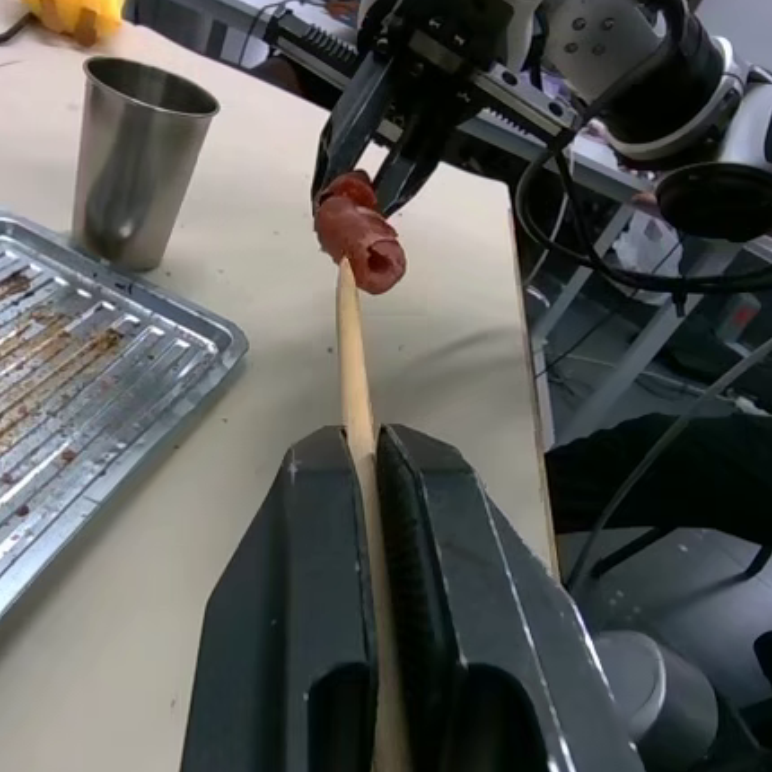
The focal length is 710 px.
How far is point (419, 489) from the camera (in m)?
0.076
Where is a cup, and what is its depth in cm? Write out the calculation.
Location: (146, 115)
Opposite edges: (80, 146), (186, 186)
Size in the image = sqrt((186 - 80)**2 + (186 - 146)**2) = 113 px
Physical size ~ 5.0 cm
Distance = focal length * physical size / size in the image = 710 * 5.0 / 113 = 31.4 cm
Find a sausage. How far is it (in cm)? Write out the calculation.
Location: (350, 223)
Opposite edges: (327, 251), (387, 222)
Size in the image = sqrt((387 - 327)**2 + (251 - 222)**2) = 67 px
Physical size ~ 1.8 cm
Distance = focal length * physical size / size in the image = 710 * 1.8 / 67 = 19.1 cm
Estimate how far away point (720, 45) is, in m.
0.332
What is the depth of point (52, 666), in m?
0.190
